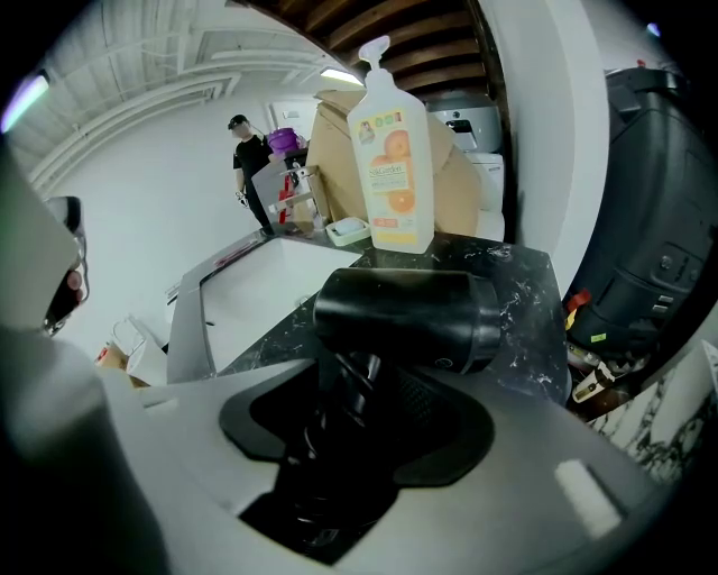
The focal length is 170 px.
- Give me the range from the camera to the hair dryer at (410, 320).
- 88 mm
- For this image, is the point at (373, 140) less than 80 mm away from the camera? (yes/no)
- no
- How far is the point at (211, 229) from where the picture was taken?
- 1699 mm
- How far does the camera sit from the point at (390, 174)?
- 195 mm
- How much distance separates the camera from the point at (334, 233)?
- 381 mm
- For this image, is the point at (347, 285) less than 200 mm away from the camera? (yes/no)
- yes
- Going by depth from the camera, is the point at (469, 215) the nearer one relative to the point at (230, 178)? (yes/no)
- yes
